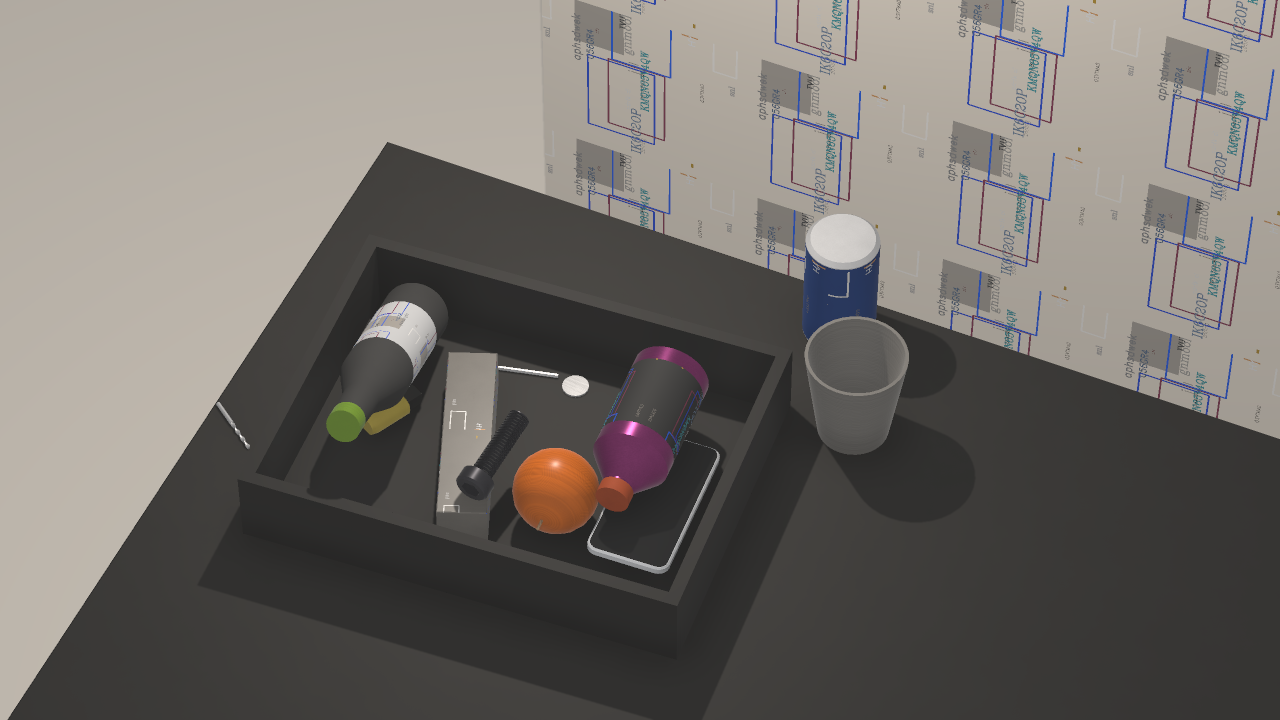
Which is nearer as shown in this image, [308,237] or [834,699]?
[834,699]

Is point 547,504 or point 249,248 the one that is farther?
point 249,248

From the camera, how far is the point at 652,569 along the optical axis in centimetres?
412.4

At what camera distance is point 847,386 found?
14.001 ft

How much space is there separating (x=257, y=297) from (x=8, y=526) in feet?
1.300

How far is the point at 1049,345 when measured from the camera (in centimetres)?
486.8

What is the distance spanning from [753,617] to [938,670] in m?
0.166

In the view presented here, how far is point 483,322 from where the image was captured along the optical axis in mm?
4326

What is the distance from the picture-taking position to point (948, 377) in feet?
14.107

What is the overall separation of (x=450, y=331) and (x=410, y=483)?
0.585 feet

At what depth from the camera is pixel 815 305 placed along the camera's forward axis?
4.277m

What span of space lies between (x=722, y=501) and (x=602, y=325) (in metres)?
0.242

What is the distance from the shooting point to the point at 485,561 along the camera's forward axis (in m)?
4.088

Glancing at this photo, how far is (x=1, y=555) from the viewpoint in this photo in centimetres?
495.4

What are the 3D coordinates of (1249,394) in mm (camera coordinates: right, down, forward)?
(606, 34, 4792)

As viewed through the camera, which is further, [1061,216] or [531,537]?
[1061,216]

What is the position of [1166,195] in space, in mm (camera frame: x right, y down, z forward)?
(506, -158, 4635)
